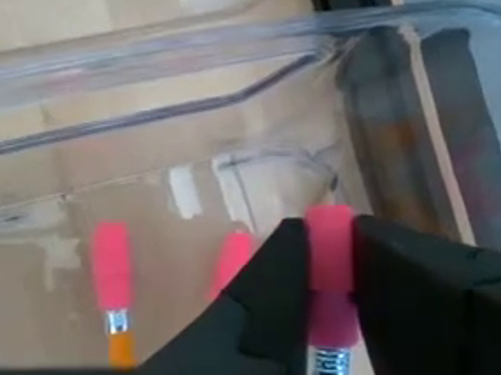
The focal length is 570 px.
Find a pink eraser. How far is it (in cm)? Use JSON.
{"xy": [111, 233], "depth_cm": 17.6}
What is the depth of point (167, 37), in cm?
18.9
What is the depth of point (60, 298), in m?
0.171
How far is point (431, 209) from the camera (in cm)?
20.2
